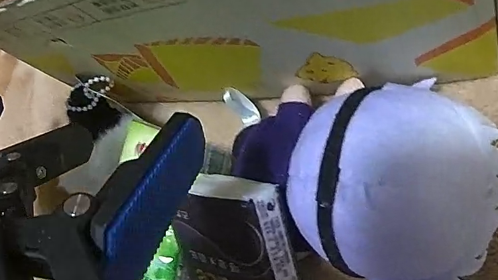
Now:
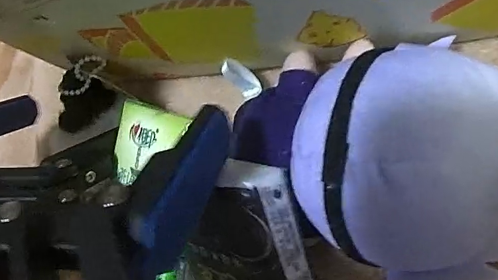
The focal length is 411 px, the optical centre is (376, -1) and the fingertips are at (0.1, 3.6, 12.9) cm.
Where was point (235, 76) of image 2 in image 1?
[236, 104]
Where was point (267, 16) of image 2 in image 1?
[270, 55]
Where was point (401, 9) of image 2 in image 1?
[388, 54]
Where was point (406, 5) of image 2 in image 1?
[393, 51]
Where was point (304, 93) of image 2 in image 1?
[300, 122]
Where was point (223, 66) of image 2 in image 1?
[225, 94]
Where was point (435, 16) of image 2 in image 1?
[418, 61]
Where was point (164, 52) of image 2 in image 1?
[171, 79]
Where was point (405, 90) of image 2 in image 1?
[392, 125]
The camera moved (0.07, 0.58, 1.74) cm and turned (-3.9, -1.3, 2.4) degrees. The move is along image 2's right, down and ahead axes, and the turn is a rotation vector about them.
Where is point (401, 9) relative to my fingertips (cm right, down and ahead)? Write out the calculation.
Same point in image 1: (388, 54)
Lens distortion: small
Corrected for the turn = (388, 54) rotated by (3.9, 1.3, -2.4) degrees = (399, 25)
Shift in y = 25 − 9 = 16 px
Pixels from centre = 25 − (-1) = 26 px
Depth = (focal length × move down − pixels from centre × move ahead) ÷ shift = (411 × 0.58 − 26 × 1.74) ÷ 16 = (238.38 − 45.24) ÷ 16 = 193.14 ÷ 16 = 12.1 cm
Right of the camera = (x − centre x) × depth ÷ focal length = (401 − 376) × 12.1 ÷ 411 = 0.7 cm
Down from the camera = (y − centre y) × depth ÷ focal length = (9 − (-1)) × 12.1 ÷ 411 = 0.3 cm
Offset = (right, down, depth) − fingertips = (0.7, 0.3, 12.1) − (0.1, 3.6, 12.9) = (0.6, -3.3, -0.8) cm
Is that point where the fingertips would close? no
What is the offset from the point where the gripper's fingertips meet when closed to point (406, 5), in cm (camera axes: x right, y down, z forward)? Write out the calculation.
Same point in image 1: (393, 51)
Lens distortion: small
Corrected for the turn = (393, 51) rotated by (3.9, 1.3, -2.4) degrees = (404, 22)
Shift in y = 22 − 5 = 17 px
Pixels from centre = 22 − (-1) = 23 px
Depth = (focal length × move down − pixels from centre × move ahead) ÷ shift = (411 × 0.58 − 23 × 1.74) ÷ 17 = (238.38 − 40.02) ÷ 17 = 198.36 ÷ 17 = 11.7 cm
Right of the camera = (x − centre x) × depth ÷ focal length = (406 − 376) × 11.7 ÷ 411 = 0.9 cm
Down from the camera = (y − centre y) × depth ÷ focal length = (5 − (-1)) × 11.7 ÷ 411 = 0.2 cm
Offset = (right, down, depth) − fingertips = (0.9, 0.2, 11.7) − (0.1, 3.6, 12.9) = (0.8, -3.4, -1.2) cm
Is that point where the fingertips would close? no
